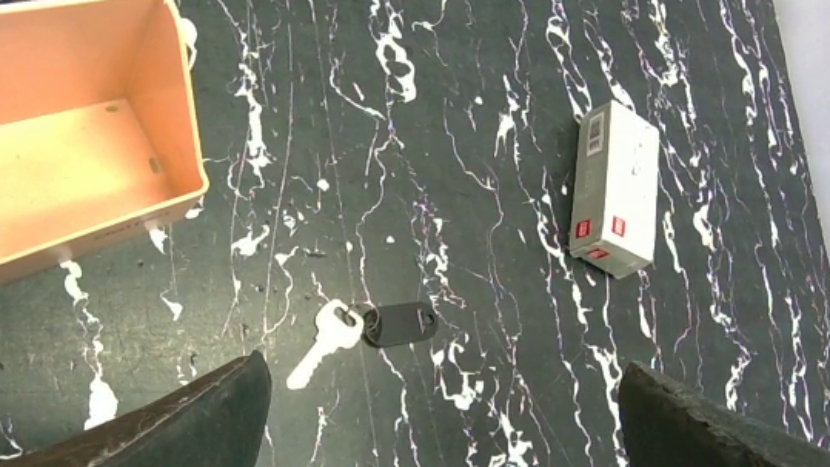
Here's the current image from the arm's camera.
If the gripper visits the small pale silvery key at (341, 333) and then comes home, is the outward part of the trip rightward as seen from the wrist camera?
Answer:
no
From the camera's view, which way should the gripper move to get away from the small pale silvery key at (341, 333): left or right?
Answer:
right
